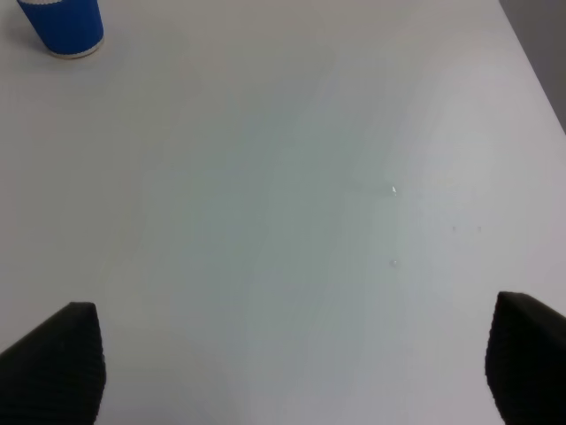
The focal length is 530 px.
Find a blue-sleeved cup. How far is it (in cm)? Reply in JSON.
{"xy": [65, 25], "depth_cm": 48.6}
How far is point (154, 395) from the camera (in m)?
0.33
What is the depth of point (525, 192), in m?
0.41
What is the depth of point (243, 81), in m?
0.49
